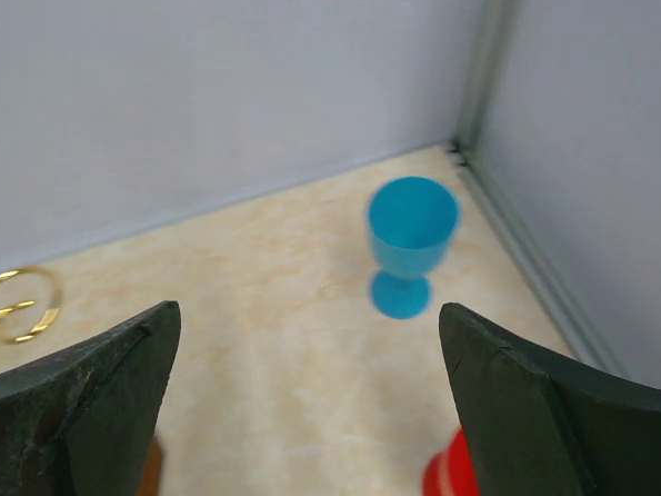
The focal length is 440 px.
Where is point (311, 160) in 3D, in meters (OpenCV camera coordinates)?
(-0.028, -0.128, 0.639)

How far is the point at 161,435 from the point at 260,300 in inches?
7.30

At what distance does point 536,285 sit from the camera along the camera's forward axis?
1.725 ft

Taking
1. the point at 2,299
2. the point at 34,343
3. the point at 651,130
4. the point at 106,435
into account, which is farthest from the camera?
the point at 2,299

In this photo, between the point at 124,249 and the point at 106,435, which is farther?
the point at 124,249

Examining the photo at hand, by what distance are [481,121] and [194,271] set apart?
45.8 cm

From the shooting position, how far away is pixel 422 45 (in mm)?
537

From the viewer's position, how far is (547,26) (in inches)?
17.95

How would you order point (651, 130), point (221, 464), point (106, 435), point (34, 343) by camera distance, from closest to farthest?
1. point (106, 435)
2. point (651, 130)
3. point (221, 464)
4. point (34, 343)

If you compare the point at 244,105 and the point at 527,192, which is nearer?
the point at 244,105

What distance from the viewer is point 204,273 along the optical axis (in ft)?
1.876

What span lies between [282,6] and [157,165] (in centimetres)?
25.5

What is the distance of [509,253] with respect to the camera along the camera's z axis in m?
0.557

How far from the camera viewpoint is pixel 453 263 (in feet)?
1.812

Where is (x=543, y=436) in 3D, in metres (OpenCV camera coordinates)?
(0.041, 0.036, 0.084)

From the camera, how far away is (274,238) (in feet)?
1.947

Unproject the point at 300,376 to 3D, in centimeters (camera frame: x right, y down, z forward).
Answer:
(-3.4, 14.5, 48.9)

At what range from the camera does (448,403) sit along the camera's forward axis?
1.514ft

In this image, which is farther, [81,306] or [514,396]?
[81,306]

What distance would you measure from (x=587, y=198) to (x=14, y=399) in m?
0.525

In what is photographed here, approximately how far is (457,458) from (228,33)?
449mm

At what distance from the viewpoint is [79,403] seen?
8.4 centimetres
